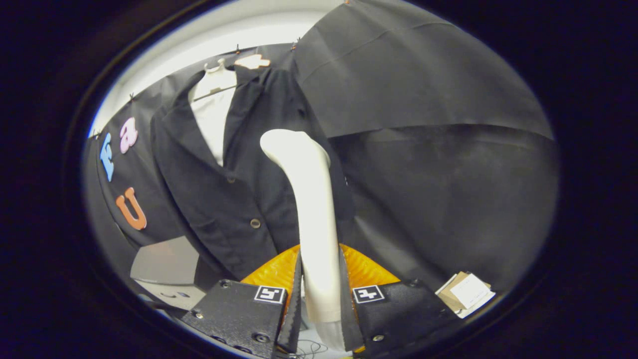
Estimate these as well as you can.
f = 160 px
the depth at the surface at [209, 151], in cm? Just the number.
25.1
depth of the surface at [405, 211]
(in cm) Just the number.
53.9
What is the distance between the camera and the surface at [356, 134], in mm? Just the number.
578
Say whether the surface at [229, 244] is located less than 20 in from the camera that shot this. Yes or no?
yes
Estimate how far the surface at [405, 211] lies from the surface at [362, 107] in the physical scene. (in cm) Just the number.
45.4
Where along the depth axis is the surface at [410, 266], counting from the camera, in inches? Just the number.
25.6
